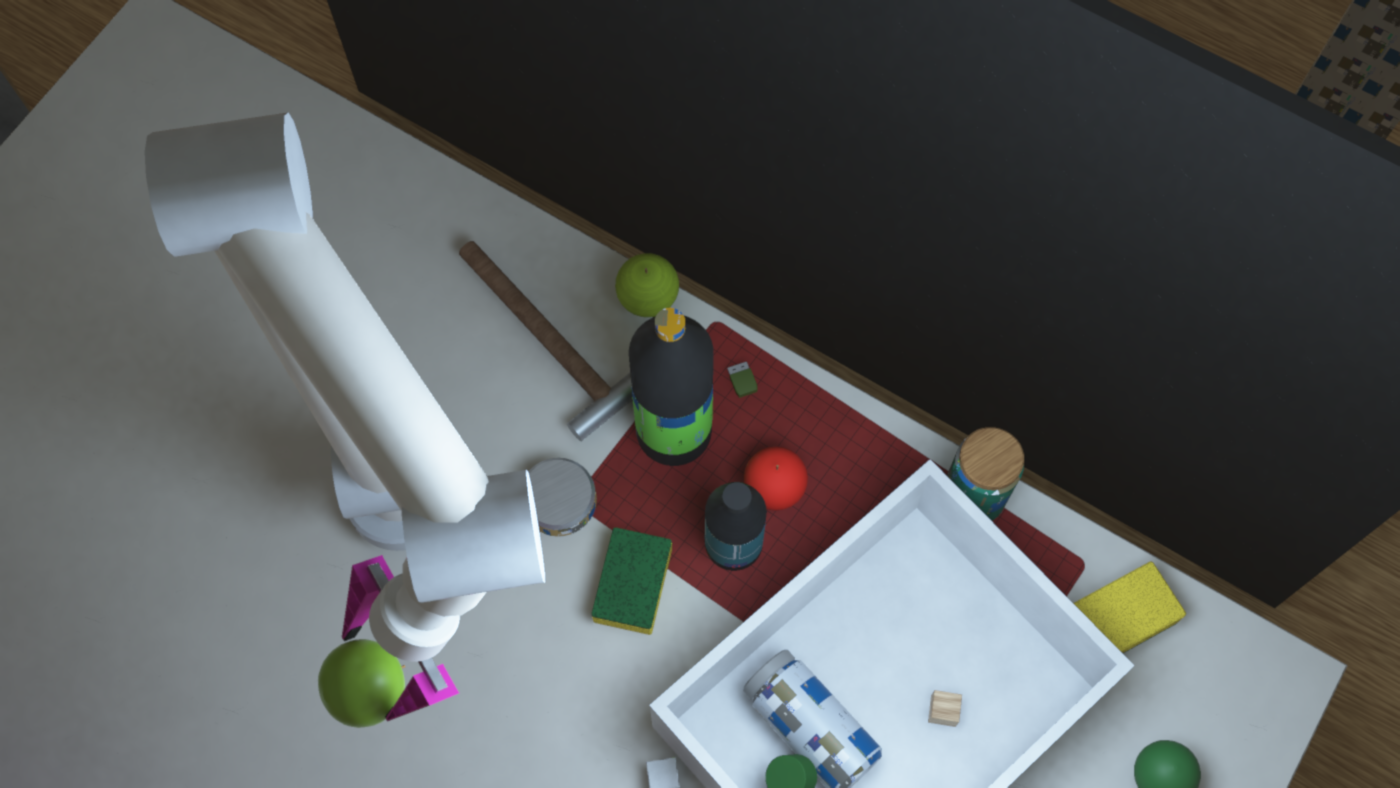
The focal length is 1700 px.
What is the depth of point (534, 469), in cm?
192.1
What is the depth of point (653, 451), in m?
1.932
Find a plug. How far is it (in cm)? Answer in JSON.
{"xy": [742, 379], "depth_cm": 198.8}
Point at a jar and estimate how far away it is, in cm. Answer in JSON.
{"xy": [812, 721], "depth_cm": 177.9}
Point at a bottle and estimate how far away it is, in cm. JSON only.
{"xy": [734, 526], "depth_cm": 179.1}
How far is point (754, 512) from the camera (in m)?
1.794
